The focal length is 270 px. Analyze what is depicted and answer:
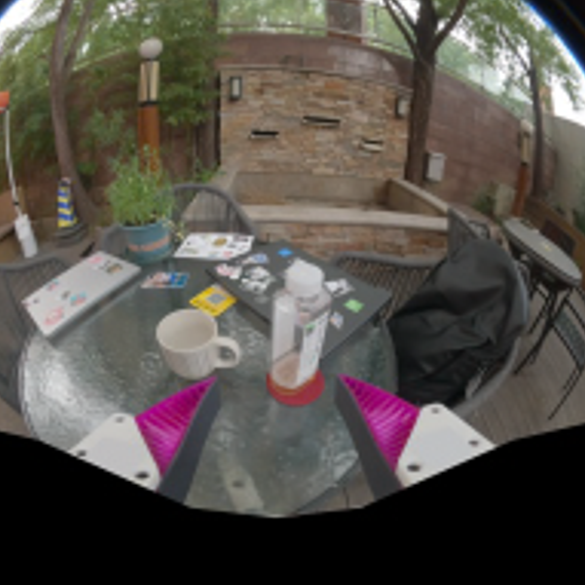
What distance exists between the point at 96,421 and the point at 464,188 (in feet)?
16.394

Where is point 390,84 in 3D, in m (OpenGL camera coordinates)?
(1.372, 2.725, -2.551)

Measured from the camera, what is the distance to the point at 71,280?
0.522 metres

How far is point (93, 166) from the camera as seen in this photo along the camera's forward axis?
2.442 metres

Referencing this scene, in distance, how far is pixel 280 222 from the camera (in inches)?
69.16

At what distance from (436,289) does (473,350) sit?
6.59 inches

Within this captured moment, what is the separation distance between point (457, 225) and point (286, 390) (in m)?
1.227

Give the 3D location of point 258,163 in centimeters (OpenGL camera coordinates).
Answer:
(-41.8, 164.0, -312.7)

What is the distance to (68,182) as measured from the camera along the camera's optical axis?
2.033 metres

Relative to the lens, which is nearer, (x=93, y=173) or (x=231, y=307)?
(x=231, y=307)

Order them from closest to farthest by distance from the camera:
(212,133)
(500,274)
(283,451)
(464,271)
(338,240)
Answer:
(283,451) → (500,274) → (464,271) → (338,240) → (212,133)

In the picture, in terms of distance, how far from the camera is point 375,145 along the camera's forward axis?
3.067 metres

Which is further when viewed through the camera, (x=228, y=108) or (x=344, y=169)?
(x=344, y=169)

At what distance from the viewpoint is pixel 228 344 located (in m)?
0.358

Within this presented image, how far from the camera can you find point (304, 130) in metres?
2.910

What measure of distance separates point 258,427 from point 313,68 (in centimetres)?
361.0

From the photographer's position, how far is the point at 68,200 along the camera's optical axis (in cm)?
207.6

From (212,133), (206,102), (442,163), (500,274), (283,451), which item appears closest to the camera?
(283,451)

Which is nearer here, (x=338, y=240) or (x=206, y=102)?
(x=338, y=240)

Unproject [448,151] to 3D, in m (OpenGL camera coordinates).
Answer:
(2.499, 2.134, -3.209)

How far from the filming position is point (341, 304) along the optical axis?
0.525 m

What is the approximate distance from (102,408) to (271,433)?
0.851 feet

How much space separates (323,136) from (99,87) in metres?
3.030
